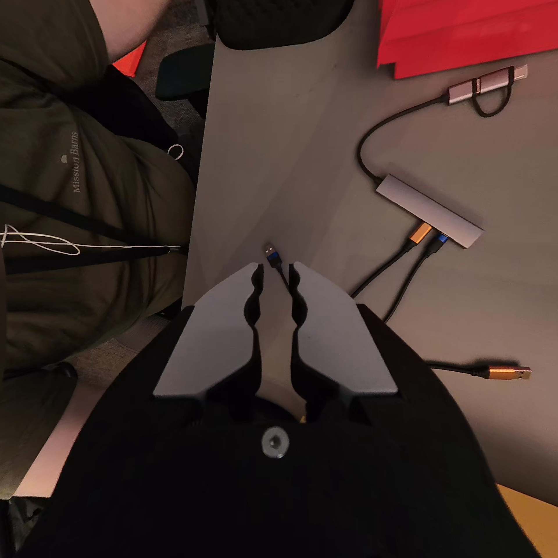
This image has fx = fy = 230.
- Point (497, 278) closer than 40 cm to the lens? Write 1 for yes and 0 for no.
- 1
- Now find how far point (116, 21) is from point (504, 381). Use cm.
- 60.7 cm.
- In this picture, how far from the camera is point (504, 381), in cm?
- 21.5 cm.
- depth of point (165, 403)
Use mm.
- 62 mm.
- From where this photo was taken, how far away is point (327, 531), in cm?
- 3.9 cm.
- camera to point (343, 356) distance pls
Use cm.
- 7.4 cm.
